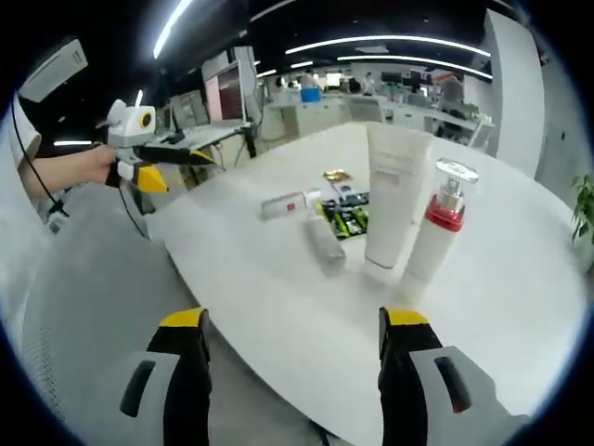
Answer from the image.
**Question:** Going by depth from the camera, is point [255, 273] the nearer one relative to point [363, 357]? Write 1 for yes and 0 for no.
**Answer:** 0

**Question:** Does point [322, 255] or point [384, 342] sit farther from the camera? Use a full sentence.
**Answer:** Between point [322, 255] and point [384, 342], the more distant from the lens is point [322, 255].

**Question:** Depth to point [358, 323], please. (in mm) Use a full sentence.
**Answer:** Point [358, 323] sits 195 millimetres from the camera.

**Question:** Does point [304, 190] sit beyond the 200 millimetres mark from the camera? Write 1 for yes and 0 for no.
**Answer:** 1

